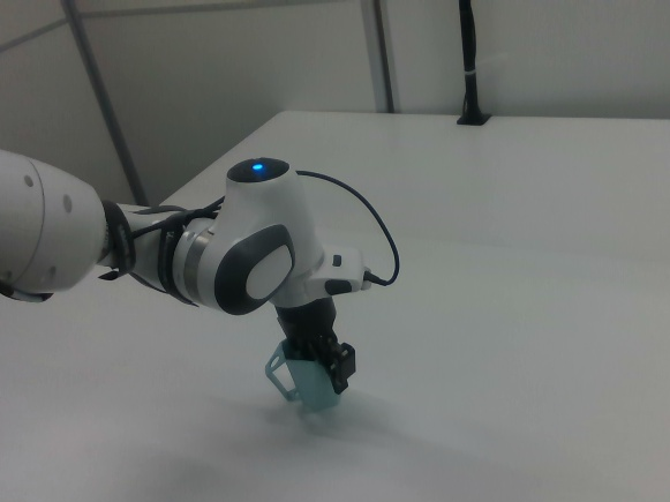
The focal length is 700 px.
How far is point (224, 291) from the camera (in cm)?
72.2
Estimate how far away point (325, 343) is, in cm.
89.9
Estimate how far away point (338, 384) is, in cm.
95.9
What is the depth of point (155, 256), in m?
0.76
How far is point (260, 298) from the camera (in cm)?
74.9
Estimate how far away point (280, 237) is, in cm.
75.7
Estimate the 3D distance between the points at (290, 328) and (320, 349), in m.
0.06
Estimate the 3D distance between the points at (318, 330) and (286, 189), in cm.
20.7
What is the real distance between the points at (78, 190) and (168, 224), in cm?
21.3
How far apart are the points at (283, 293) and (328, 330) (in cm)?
9.4
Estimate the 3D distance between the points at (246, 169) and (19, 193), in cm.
29.1
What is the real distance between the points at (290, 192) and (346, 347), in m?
0.23
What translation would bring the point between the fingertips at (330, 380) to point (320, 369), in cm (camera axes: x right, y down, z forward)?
-1.6, -1.3, 1.4
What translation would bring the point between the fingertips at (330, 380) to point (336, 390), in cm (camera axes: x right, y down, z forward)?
1.0, 1.0, -3.0
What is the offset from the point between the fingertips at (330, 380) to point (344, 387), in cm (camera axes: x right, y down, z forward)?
2.1, 0.5, -3.0
